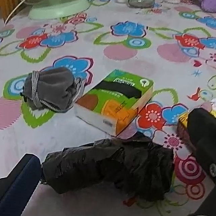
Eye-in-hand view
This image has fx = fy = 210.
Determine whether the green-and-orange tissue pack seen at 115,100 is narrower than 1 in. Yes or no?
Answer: no
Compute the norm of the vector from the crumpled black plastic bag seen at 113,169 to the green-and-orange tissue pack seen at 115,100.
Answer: 3 in
